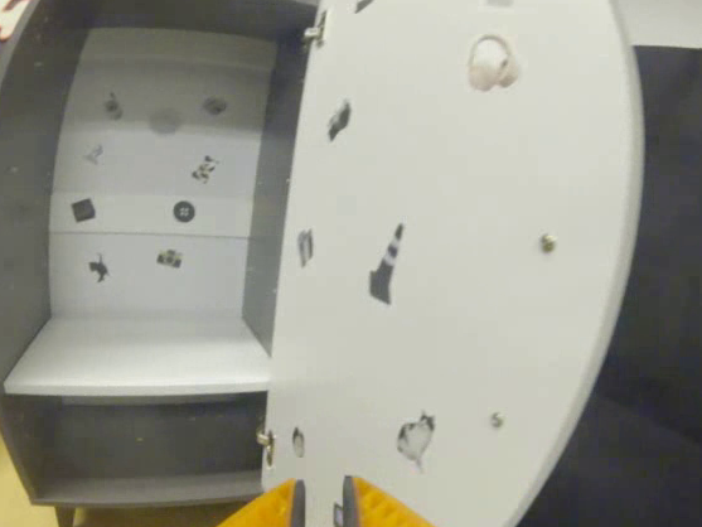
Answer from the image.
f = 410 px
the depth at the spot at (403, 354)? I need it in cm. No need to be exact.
That's 27 centimetres.
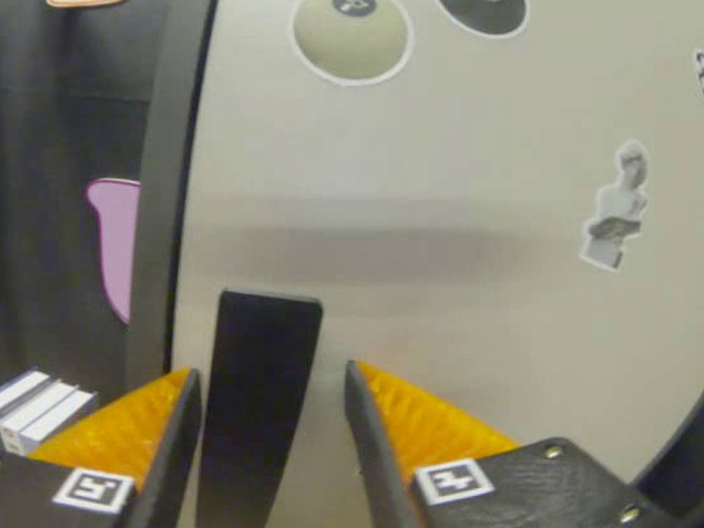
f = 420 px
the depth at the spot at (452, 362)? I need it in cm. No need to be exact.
That's 16 centimetres.
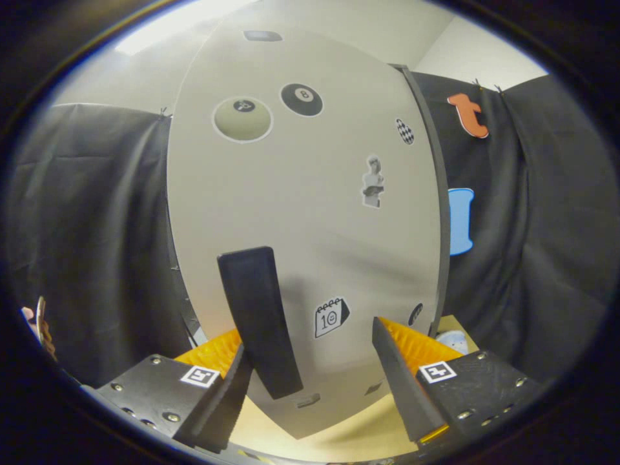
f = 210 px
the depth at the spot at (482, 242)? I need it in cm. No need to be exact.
That's 74 centimetres.
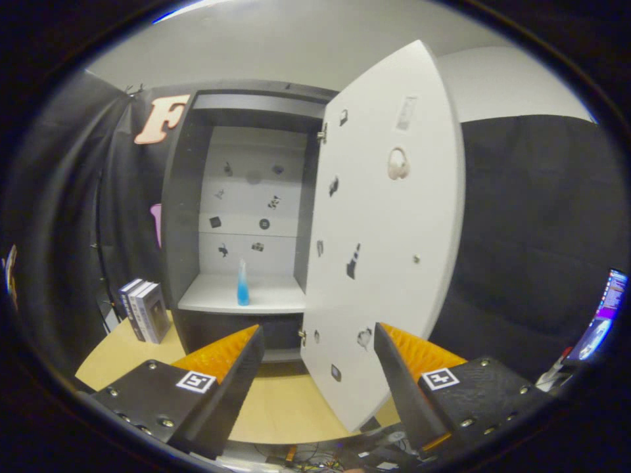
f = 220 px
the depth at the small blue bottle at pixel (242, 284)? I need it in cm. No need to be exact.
That's 51 centimetres.
